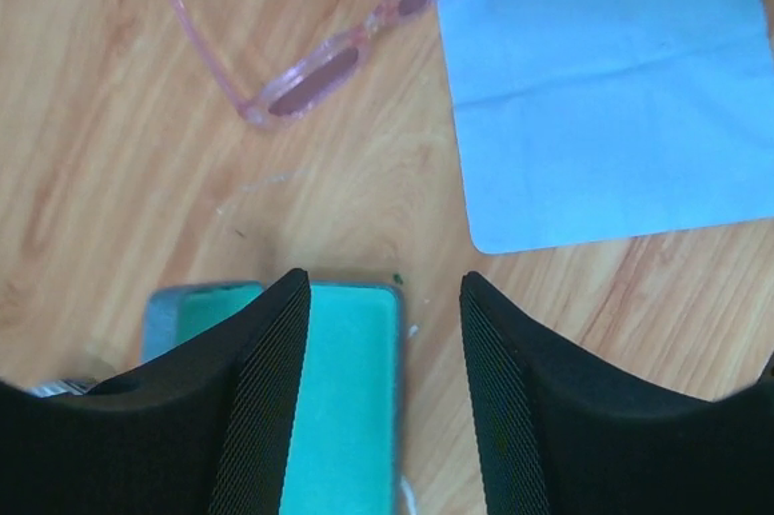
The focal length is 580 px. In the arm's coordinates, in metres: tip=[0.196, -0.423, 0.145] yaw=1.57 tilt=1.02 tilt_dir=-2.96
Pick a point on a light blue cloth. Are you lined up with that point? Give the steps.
Light blue cloth: at (626, 139)
Going straight down, the gripper lands at: (457, 282)
Error right in the picture ≈ 0.075 m
Error up in the picture ≈ 0.065 m
Picture right, in the arm's axes = (cos(yaw), sin(yaw)) = (cos(1.57), sin(1.57)) = (0.001, 1.000)
Picture up, in the arm's axes = (-sin(yaw), cos(yaw)) = (-1.000, 0.001)
Move = error right · picture right + error up · picture up = 0.075 · (0.001, 1.000) + 0.065 · (-1.000, 0.001) = (-0.065, 0.075) m
Goal = tip + move = (0.196, -0.423) + (-0.065, 0.075) = (0.131, -0.348) m
Length of the move = √((-0.065)² + 0.075²) = 0.099 m
Lined up (within 0.02 m)? 0.099 ≥ 0.02, so no
